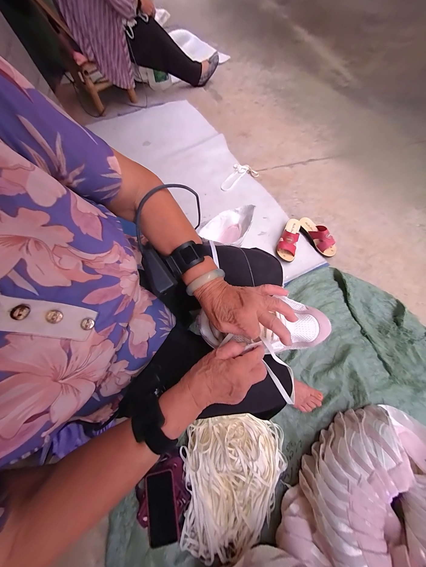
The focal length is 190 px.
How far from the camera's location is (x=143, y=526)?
52.9 cm

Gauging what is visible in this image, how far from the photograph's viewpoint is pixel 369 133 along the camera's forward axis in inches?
49.17

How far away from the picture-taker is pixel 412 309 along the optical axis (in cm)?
76.5

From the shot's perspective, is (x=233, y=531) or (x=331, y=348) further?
(x=331, y=348)

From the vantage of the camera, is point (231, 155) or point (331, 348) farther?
point (231, 155)

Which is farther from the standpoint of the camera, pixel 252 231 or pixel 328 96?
pixel 328 96

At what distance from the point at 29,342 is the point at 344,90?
7.830ft

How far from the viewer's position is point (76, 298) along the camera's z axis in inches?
7.51

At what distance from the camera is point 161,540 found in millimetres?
522

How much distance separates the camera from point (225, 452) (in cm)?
54.6

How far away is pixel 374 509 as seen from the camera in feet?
1.431

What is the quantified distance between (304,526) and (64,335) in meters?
0.735

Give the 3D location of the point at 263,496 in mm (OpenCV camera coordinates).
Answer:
(152, 639, 558)

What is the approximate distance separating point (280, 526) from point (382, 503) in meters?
0.274

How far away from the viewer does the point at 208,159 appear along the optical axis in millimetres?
1160

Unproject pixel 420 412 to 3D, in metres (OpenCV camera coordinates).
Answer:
(0.712, 0.443, 0.640)

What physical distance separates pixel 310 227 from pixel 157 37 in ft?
4.881

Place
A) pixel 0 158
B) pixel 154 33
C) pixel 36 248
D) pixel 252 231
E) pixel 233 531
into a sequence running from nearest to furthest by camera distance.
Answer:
pixel 0 158 → pixel 36 248 → pixel 233 531 → pixel 252 231 → pixel 154 33

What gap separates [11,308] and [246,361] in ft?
0.813

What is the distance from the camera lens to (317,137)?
47.33 inches

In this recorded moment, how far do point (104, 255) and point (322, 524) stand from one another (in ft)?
2.487

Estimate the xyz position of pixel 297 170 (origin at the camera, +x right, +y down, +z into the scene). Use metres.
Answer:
(0.501, -0.674, 1.107)

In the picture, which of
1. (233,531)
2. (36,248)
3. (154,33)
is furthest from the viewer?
(154,33)
